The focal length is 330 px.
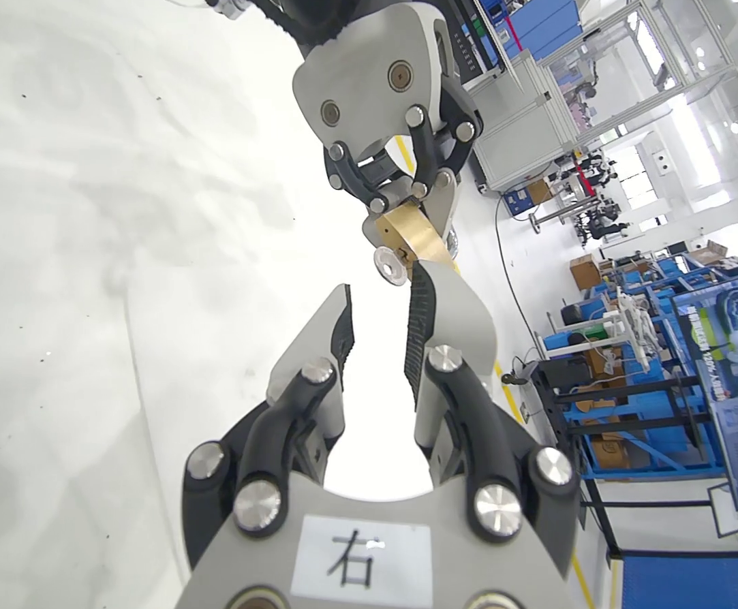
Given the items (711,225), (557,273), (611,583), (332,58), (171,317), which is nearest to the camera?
(332,58)

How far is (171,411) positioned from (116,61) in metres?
0.306

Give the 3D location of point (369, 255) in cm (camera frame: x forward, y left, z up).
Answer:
(42.4, -0.4, 6.6)

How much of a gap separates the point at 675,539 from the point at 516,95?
394.7 cm

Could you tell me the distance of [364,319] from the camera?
0.387m

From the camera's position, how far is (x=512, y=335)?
2.645 metres

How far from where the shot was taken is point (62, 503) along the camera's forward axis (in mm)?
177

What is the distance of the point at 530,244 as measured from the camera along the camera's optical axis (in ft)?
12.739

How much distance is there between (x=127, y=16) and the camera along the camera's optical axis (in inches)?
10.54

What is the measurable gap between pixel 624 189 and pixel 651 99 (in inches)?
170.54

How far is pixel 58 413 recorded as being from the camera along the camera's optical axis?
0.186 m

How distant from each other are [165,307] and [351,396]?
7.70 inches

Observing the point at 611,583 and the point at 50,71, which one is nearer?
the point at 50,71

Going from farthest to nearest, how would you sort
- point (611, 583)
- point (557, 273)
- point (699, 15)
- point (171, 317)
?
1. point (557, 273)
2. point (611, 583)
3. point (699, 15)
4. point (171, 317)

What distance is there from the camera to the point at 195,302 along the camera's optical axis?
0.259 m

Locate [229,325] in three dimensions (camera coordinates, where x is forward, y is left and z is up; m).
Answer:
(0.274, 0.117, -0.017)

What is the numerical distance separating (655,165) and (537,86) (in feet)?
14.620

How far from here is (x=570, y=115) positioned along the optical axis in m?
2.556

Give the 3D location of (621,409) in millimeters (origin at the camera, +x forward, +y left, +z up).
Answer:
(2429, -1931, -804)

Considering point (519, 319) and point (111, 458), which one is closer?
point (111, 458)

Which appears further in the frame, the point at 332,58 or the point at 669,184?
the point at 669,184

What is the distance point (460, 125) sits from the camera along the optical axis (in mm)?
157

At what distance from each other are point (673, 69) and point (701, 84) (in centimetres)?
25.2
